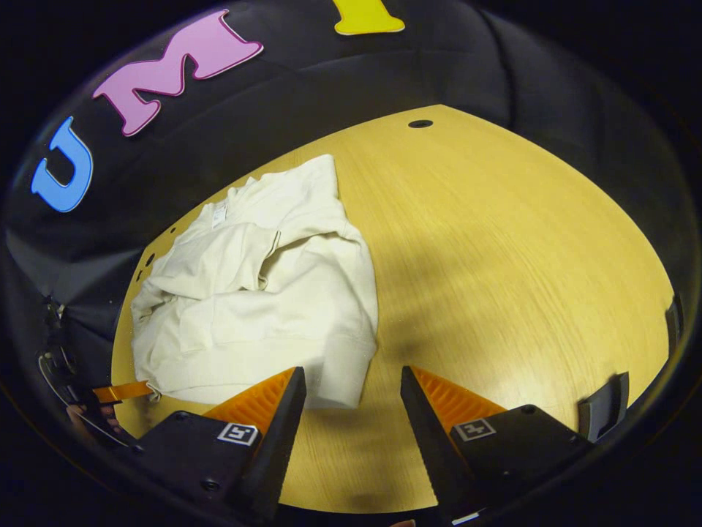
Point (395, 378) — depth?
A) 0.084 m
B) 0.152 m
B
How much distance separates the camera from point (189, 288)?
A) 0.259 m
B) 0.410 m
A
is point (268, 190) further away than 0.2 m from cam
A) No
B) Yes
B
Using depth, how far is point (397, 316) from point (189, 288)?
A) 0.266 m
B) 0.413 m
A
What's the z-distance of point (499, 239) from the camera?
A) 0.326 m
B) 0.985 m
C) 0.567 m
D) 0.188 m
D
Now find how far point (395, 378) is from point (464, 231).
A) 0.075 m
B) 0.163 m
B
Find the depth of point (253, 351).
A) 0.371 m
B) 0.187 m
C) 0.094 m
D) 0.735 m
B
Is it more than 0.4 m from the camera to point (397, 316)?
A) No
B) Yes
A
